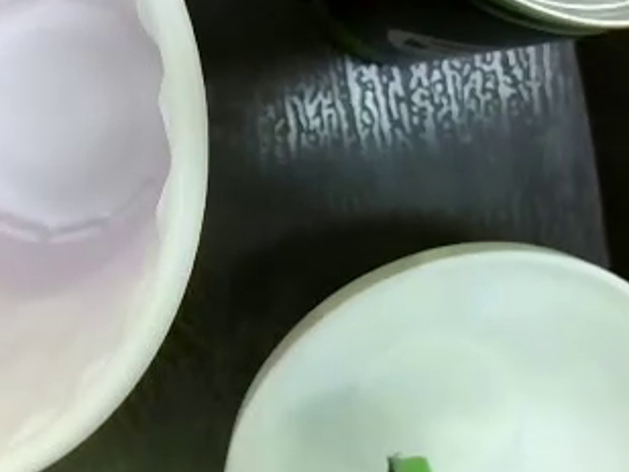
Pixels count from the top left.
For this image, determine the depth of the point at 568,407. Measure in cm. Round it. The point at 568,407 sits about 16 centimeters away.
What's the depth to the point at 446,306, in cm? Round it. I'd estimate 15 centimeters.
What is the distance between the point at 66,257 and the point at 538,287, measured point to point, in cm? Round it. Close to 11 centimeters.
